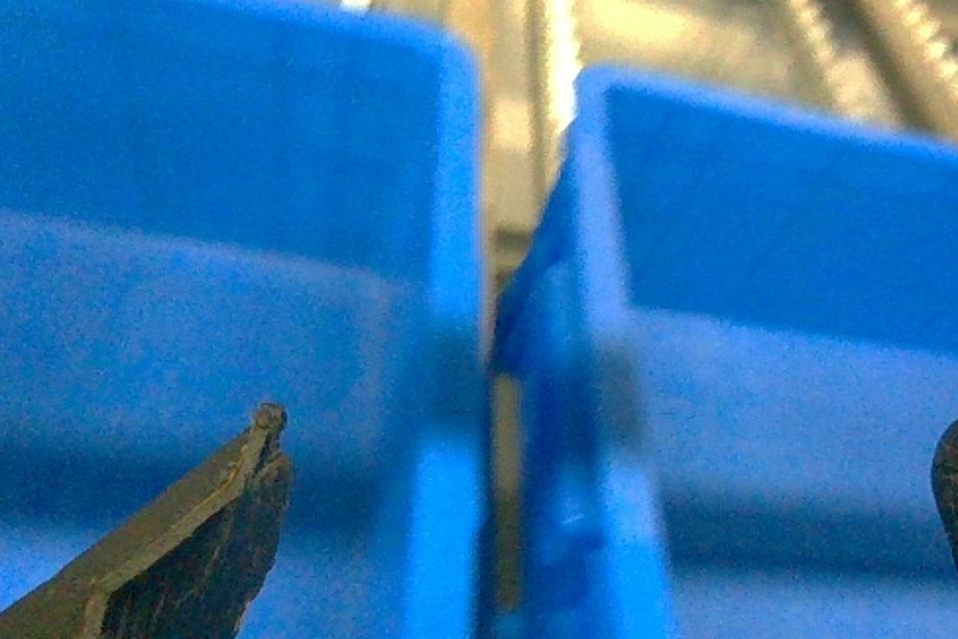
<question>how far ahead along the gripper direction is the blue box at (187, 197)
Use centimeters. A rough figure will do. Digits only.</question>
<answer>27</answer>
<question>Need the left-right offset of the blue box at (187, 197) wrt the fingertips. Use centimeters. A rough figure will do. Digits only. Positive means right.</question>
<answer>-19</answer>
